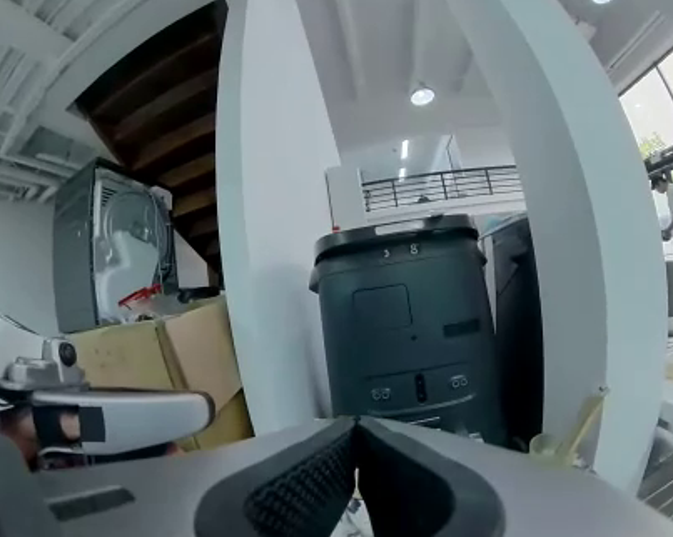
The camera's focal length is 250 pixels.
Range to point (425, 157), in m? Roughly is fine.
Measured from the camera, point (425, 157) is 5.61 m away.
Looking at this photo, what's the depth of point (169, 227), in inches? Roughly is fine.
From the lens, point (169, 227) is about 56 in away.
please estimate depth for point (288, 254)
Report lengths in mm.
Seen from the camera, point (288, 254) lies at a depth of 968 mm.
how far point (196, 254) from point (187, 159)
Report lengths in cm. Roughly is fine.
The estimated distance from point (187, 159) to point (196, 254) is 106 cm.
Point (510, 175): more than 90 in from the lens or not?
yes
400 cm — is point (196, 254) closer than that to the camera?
yes
